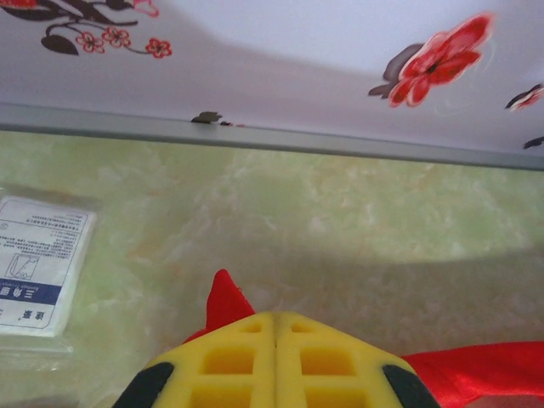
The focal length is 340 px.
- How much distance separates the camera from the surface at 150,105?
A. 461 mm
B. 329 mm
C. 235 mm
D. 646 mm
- B.
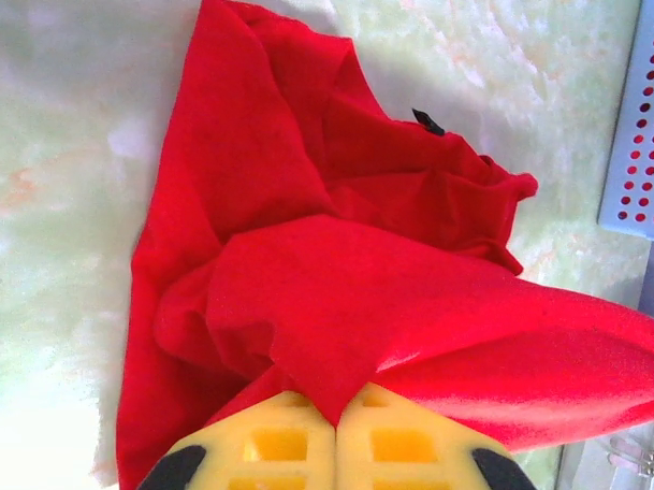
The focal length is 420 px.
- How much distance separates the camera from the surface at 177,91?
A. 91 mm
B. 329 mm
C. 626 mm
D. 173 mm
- D.
